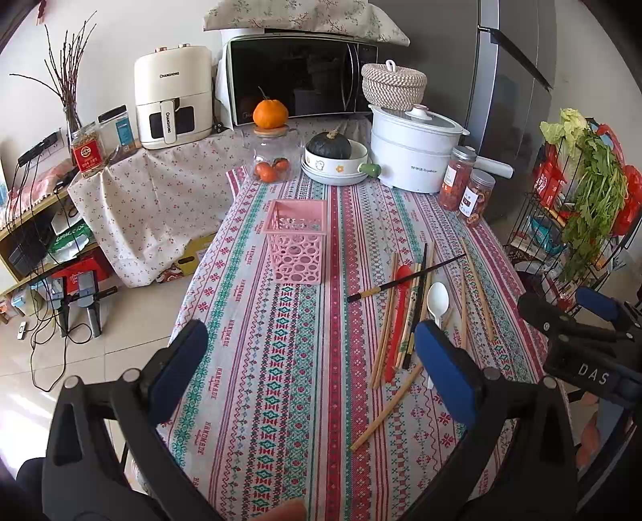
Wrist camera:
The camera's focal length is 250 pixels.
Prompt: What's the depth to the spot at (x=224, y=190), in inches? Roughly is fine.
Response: About 28 in.

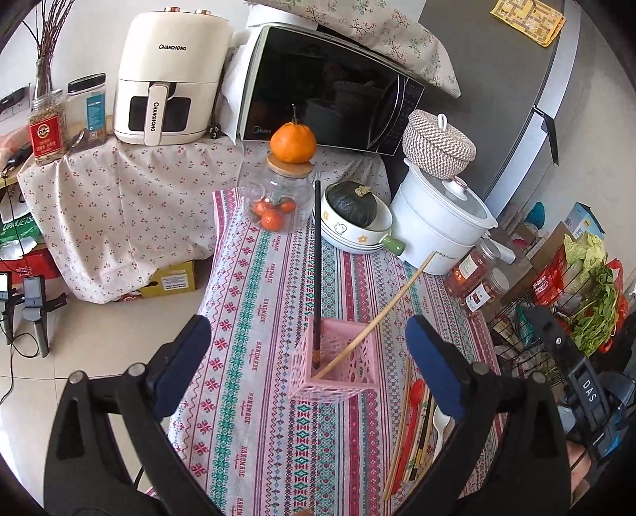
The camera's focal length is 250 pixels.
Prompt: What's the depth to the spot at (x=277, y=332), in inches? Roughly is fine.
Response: About 13 in.

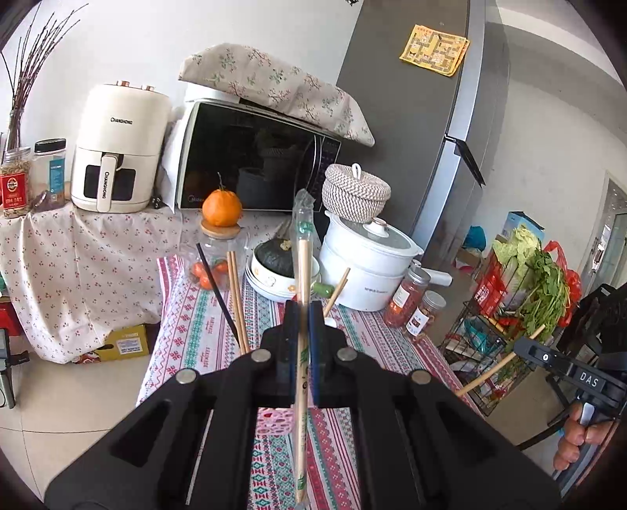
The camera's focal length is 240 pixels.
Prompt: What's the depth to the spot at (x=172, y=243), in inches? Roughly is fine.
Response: About 21 in.

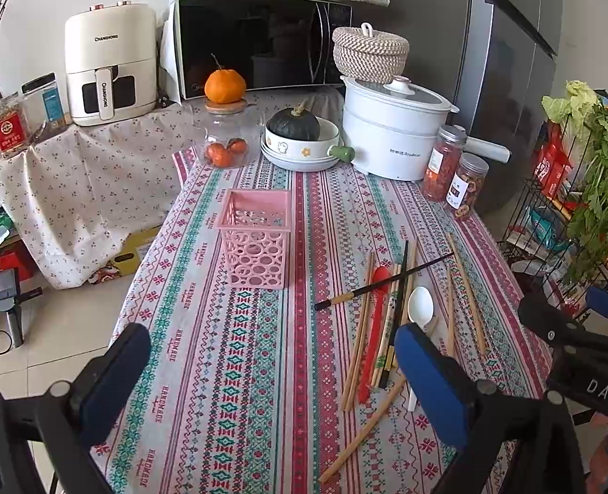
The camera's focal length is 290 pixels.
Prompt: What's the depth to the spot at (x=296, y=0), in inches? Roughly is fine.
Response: About 20 in.

